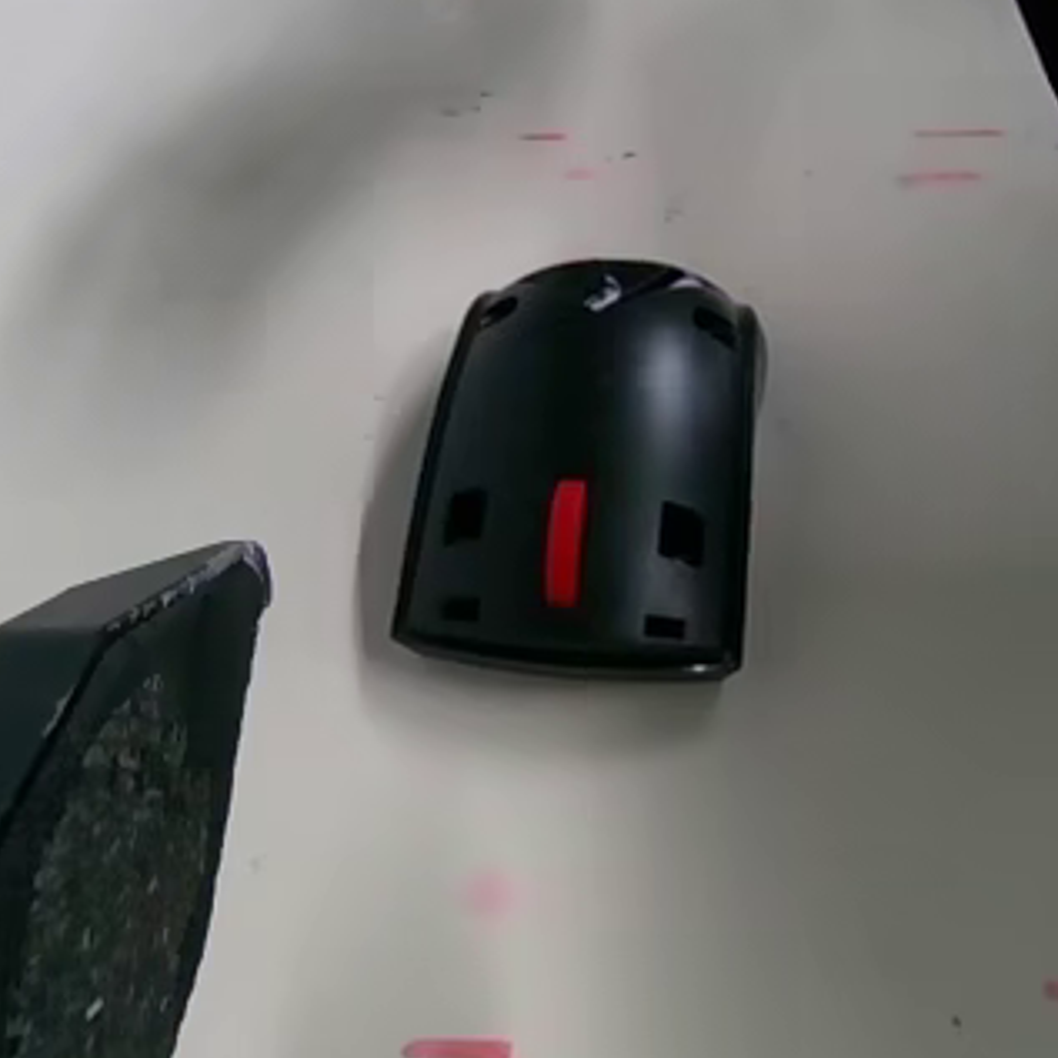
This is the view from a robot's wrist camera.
how wide the glossy black mouse cover is (inches)? Just the number.
Answer: 2.3
Need depth of the glossy black mouse cover from the camera. (in inches) Just the number.
Answer: 8.4
